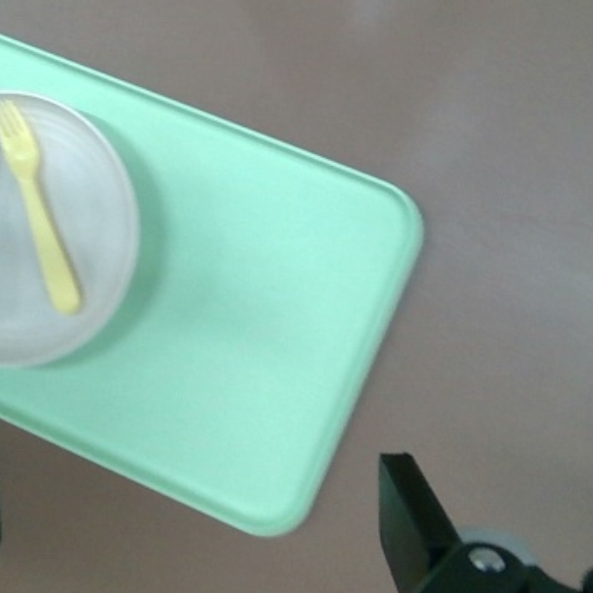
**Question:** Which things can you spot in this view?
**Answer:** Tray, plate, fork, part of a gripper

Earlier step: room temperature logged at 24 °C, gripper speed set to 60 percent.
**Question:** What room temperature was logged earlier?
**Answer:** The logged room temperature was 24 °C.

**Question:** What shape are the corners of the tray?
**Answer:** The tray's corners are rounded.

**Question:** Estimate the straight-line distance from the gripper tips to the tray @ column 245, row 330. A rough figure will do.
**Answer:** 12 inches

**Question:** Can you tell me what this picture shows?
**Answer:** A mint green tray holding a pale plate with a yellow fork rests on a brownish-grey surface, with a black gripper part at the lower right.

